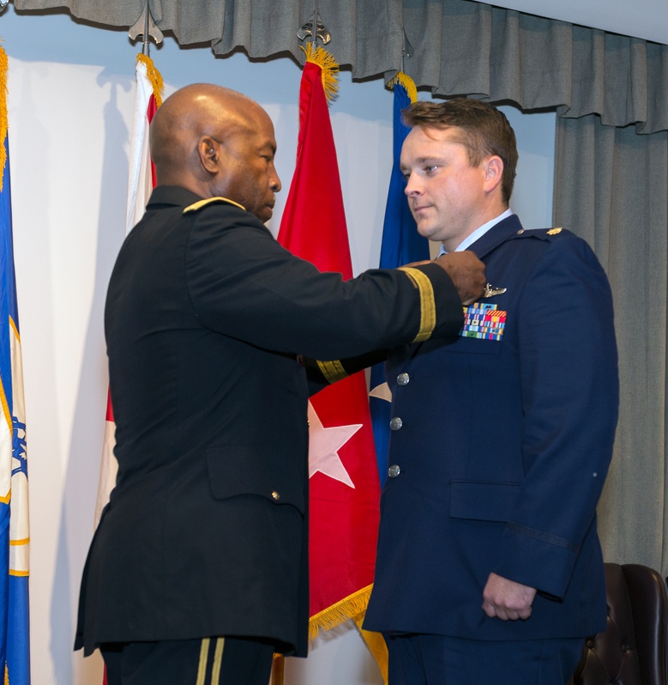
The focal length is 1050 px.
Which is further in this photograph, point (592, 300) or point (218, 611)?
point (592, 300)

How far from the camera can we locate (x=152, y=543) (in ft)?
5.32

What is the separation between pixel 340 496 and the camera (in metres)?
3.09

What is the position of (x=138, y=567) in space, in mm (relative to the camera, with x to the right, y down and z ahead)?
(-306, 352, 1627)

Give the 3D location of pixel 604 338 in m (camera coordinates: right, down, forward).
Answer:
(0.51, -0.01, 1.96)

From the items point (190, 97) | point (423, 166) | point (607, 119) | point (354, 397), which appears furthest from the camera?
point (607, 119)

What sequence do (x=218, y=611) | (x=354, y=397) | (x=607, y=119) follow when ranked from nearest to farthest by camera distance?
(x=218, y=611)
(x=354, y=397)
(x=607, y=119)

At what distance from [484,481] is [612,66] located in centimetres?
239

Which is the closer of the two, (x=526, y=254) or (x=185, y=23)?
(x=526, y=254)

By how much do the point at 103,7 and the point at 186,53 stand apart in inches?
15.1

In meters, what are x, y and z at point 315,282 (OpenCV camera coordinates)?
(-0.03, -0.10, 1.68)

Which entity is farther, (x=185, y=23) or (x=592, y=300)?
(x=185, y=23)

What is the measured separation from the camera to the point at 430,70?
11.6ft

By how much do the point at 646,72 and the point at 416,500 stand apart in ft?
7.99

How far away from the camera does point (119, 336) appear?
1788mm

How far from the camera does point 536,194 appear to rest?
12.9 feet

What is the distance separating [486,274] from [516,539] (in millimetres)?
548

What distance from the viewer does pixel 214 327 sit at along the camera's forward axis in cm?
168

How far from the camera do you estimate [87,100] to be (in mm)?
3271

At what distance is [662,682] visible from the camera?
3.36 meters

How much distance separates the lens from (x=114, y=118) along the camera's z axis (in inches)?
130

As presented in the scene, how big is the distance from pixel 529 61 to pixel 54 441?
2083 millimetres

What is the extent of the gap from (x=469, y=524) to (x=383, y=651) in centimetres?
135
